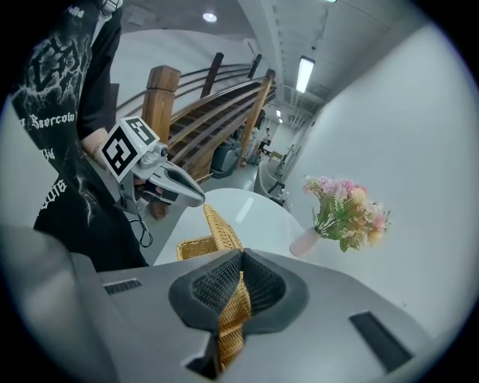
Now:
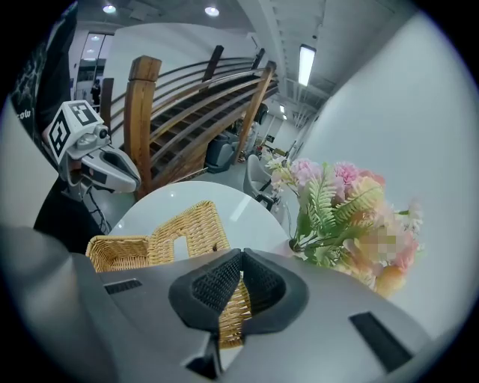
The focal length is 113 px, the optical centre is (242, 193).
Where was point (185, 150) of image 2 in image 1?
[194, 157]
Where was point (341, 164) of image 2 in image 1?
[345, 179]
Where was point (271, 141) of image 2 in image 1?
[268, 144]
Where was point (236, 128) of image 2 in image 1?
[237, 134]
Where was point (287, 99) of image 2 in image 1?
[284, 104]
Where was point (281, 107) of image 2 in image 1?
[278, 111]
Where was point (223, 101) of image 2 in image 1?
[229, 110]
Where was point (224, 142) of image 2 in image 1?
[228, 148]
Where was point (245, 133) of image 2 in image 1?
[246, 139]
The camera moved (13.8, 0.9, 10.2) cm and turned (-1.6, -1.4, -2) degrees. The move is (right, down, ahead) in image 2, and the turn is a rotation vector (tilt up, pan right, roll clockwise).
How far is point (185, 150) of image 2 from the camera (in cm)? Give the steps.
In image 1: (194, 157)
Lens distortion: too large to triangulate
Estimated depth ≈ 124.2 cm
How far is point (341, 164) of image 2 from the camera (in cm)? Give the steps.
In image 1: (345, 179)
Lens distortion: too large to triangulate
Estimated depth ≈ 14.2 cm
